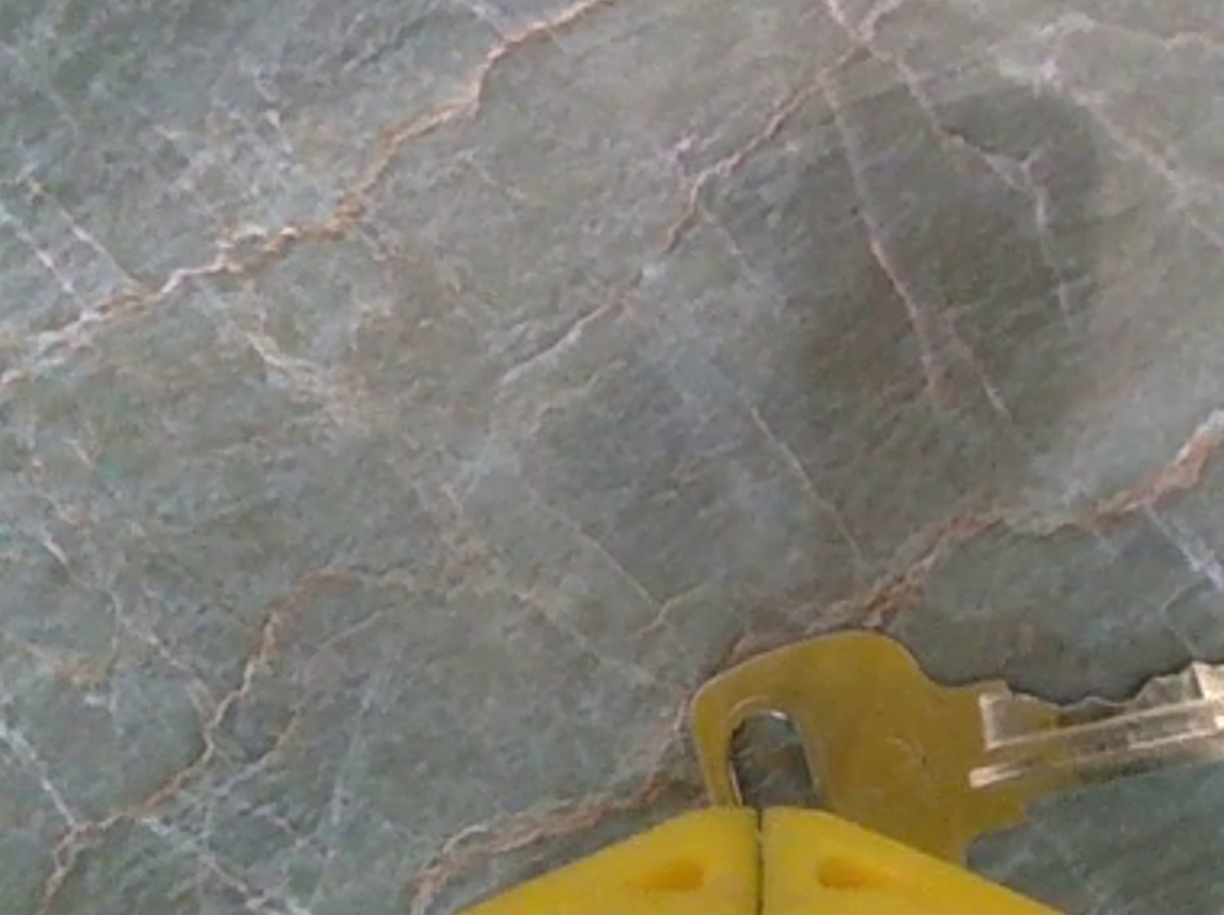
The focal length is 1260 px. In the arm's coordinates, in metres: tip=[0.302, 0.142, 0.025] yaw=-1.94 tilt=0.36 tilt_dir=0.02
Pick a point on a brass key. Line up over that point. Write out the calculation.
Brass key: pixel (1013, 730)
Going straight down, the gripper lands at: (789, 808)
Offset right in the image ~ 0.018 m
Offset up in the image ~ 0.007 m
Image right, in the arm's axes = (cos(yaw), sin(yaw)) = (cos(-1.94), sin(-1.94)) = (-0.361, -0.933)
Image up, in the arm's axes = (-sin(yaw), cos(yaw)) = (0.933, -0.361)
Move = offset right * image right + offset up * image up = 0.018 * (-0.361, -0.933) + 0.007 * (0.933, -0.361) = (0.000, -0.019) m
New position = tip + move = (0.302, 0.142) + (0.000, -0.019) = (0.302, 0.123) m
Length of the move = sqrt(0.000**2 + (-0.019)**2) = 0.019 m
Lined up before moving (within 0.02 m)? 0.019 < 0.02, so yes
